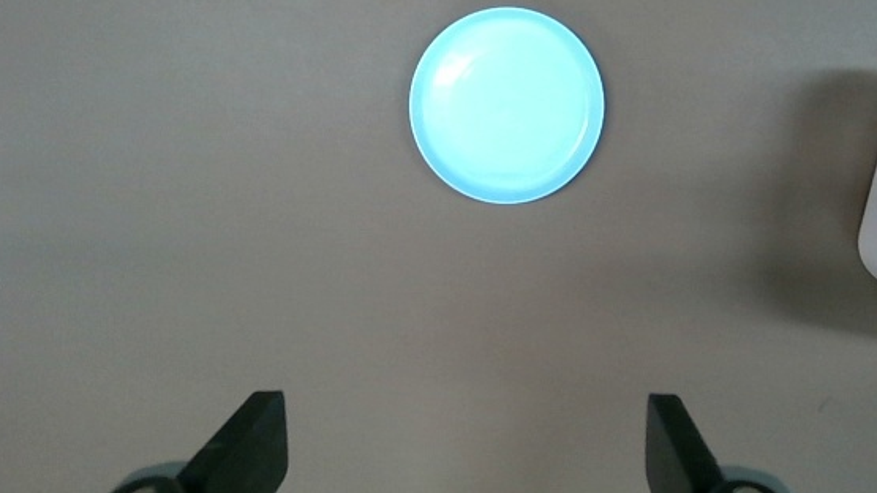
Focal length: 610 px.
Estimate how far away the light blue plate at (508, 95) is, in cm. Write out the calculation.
Real size ≈ 18.5 cm
Edge pixels: (506, 8), (506, 203)
Apparent size = 203 - 8 = 195 px
Distance = focal length * real size / apparent size = 610 * 18.5 / 195 = 57.9 cm
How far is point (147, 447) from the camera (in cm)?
66.8
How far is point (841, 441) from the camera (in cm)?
63.4
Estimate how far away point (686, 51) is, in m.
0.586
